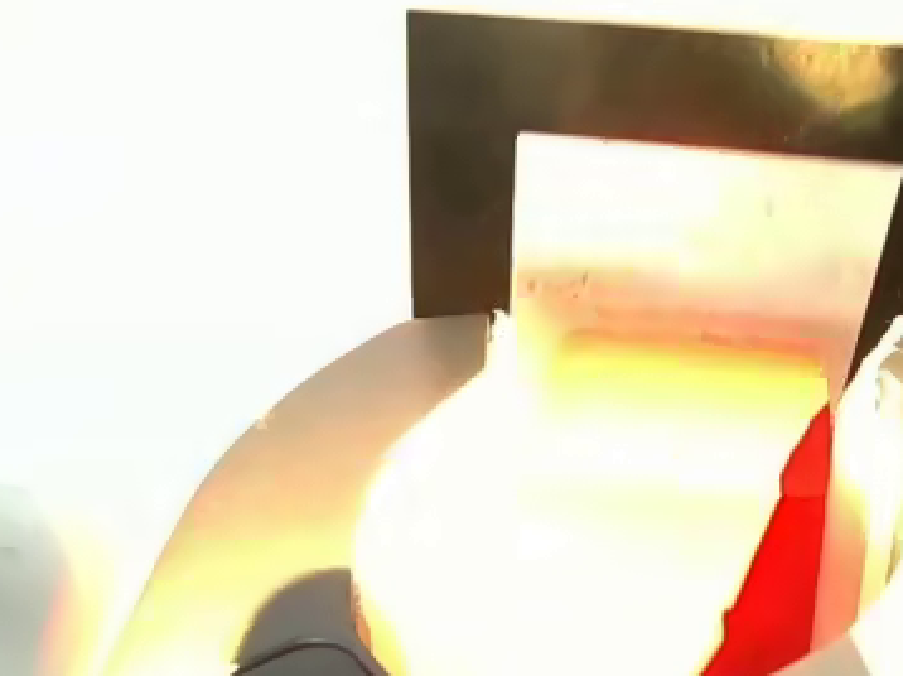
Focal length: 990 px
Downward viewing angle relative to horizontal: 57°
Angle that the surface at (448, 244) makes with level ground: 0°
